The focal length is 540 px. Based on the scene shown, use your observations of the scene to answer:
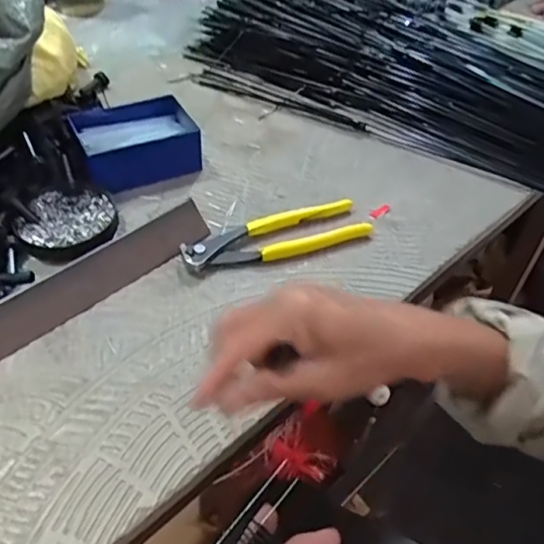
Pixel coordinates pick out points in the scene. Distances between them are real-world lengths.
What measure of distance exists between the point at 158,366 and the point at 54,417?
74mm

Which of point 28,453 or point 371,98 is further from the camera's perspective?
point 371,98

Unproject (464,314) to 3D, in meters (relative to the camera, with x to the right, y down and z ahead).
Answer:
(0.124, 0.027, 0.346)

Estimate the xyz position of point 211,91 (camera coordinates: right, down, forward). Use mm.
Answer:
(-75, -224, 664)

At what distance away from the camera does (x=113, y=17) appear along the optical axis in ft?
2.766

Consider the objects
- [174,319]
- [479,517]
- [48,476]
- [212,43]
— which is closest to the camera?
[48,476]

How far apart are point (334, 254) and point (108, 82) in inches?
15.47

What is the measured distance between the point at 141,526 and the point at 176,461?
0.041 meters

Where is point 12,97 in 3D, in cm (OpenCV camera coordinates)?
(-22.0, -14.7, 45.3)

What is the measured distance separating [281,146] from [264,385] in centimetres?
38.0

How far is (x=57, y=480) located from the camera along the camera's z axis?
31.6 centimetres

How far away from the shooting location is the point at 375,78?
656mm

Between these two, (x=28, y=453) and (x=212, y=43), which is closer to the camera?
(x=28, y=453)

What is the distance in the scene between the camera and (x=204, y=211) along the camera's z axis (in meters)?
0.497

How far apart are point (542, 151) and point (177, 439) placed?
0.466m

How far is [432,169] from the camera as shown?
565 millimetres

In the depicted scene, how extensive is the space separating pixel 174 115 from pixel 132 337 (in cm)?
26.9

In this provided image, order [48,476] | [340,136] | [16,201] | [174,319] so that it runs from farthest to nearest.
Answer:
[340,136]
[16,201]
[174,319]
[48,476]

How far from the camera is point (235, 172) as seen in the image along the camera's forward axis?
1.805 ft

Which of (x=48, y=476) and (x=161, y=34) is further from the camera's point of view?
(x=161, y=34)

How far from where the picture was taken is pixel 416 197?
528 millimetres

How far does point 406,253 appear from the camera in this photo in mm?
468

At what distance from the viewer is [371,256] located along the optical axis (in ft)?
1.526
